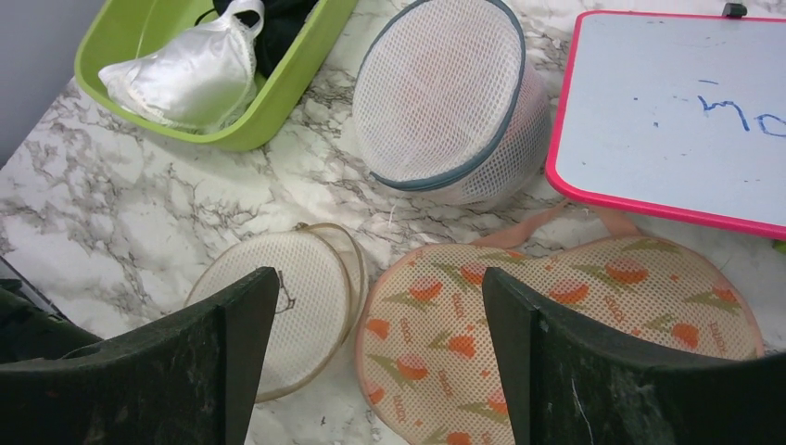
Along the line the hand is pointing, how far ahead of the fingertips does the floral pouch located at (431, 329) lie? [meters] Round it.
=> approx. 0.07 m
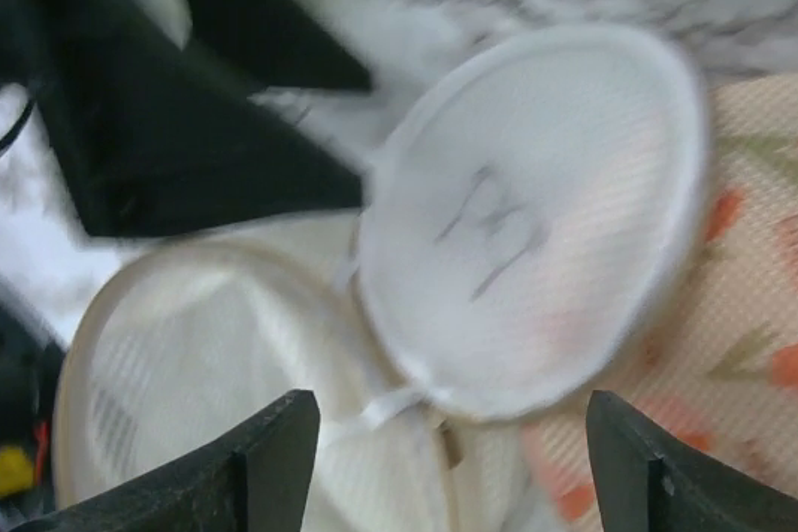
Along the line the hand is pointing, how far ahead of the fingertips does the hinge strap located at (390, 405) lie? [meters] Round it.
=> approx. 0.05 m
